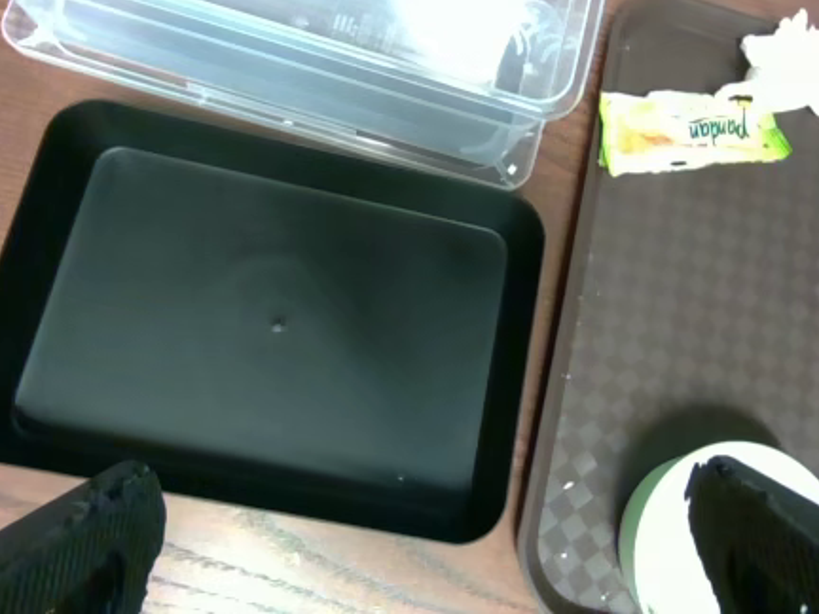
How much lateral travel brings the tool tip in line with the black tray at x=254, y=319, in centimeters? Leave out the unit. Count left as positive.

+9.3

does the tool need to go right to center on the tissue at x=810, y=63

yes

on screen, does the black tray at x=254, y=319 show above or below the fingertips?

above

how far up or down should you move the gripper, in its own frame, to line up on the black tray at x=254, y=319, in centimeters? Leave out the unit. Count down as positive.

+10.2

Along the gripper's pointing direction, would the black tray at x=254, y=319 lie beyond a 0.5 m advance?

no

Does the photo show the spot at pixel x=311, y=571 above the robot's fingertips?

no

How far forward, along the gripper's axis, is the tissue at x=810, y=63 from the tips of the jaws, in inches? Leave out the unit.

14.1

